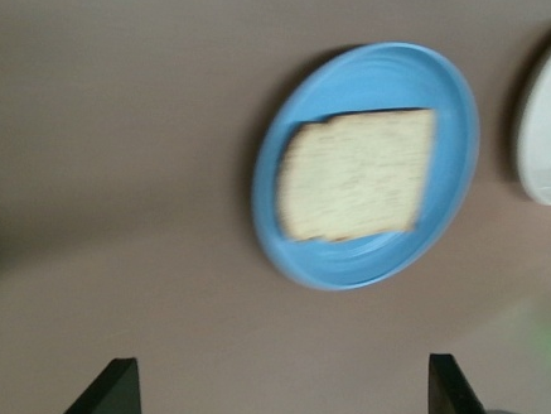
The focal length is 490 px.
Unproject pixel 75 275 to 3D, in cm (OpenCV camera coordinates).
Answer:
(-12.6, 4.3, 32.3)

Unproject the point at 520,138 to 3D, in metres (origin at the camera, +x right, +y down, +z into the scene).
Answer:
(0.235, -0.066, 0.447)

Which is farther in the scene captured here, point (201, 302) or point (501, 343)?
point (501, 343)

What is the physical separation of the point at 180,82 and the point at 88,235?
0.364 ft

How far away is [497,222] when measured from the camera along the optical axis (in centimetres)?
50.3

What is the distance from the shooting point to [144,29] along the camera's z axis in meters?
0.281

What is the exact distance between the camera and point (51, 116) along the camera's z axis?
0.917 ft

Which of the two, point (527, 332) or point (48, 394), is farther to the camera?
point (527, 332)

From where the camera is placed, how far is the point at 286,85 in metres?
0.333

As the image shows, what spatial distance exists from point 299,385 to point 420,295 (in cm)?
14.8

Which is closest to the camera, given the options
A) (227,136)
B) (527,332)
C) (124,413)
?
(124,413)

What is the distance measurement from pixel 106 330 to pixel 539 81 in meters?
0.420

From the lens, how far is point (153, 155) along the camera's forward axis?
1.030ft

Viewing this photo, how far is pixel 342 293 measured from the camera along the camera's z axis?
43.7 centimetres

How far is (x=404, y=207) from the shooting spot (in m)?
0.408

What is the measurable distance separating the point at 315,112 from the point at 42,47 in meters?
0.170

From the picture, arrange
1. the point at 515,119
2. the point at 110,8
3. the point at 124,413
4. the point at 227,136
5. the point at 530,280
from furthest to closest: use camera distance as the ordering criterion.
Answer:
the point at 530,280
the point at 515,119
the point at 227,136
the point at 110,8
the point at 124,413

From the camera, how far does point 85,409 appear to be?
125 mm

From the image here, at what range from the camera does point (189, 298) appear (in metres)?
0.369

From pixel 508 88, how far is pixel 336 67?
211 mm

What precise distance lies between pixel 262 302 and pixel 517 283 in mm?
345

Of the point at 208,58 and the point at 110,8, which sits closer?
the point at 110,8

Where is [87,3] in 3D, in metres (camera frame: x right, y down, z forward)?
(-0.100, -0.109, 0.264)
